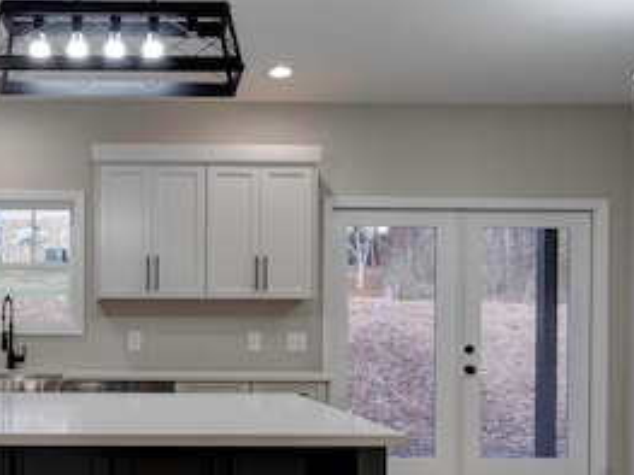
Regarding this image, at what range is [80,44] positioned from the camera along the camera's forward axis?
87.6 inches

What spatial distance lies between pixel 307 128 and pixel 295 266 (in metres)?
1.02

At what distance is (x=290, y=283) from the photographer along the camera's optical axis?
4477 mm

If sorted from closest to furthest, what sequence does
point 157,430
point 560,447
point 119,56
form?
point 157,430 < point 119,56 < point 560,447

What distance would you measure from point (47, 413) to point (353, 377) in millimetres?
3130

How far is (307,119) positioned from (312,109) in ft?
0.24

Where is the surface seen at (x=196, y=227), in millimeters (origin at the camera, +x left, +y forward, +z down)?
(768, 4364, -62)

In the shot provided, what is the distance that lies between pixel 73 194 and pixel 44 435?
3.12 meters

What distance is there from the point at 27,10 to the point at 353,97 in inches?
113

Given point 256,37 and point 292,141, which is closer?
point 256,37

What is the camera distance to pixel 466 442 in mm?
4960

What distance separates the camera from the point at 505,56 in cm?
442

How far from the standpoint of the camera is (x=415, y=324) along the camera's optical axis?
197 inches

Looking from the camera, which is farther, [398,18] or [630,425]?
[630,425]

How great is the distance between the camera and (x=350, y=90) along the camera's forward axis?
4.78m

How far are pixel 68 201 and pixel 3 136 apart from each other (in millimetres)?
620

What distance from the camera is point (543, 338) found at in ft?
17.1

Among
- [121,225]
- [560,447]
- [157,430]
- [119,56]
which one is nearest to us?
[157,430]

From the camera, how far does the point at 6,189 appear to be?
4317mm

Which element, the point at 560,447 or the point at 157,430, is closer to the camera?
the point at 157,430

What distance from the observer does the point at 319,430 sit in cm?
181

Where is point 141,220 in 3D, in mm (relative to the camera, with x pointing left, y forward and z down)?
(1112, 4297, -114)

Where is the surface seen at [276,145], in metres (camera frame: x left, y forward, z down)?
(0.30, 4.71, -0.58)
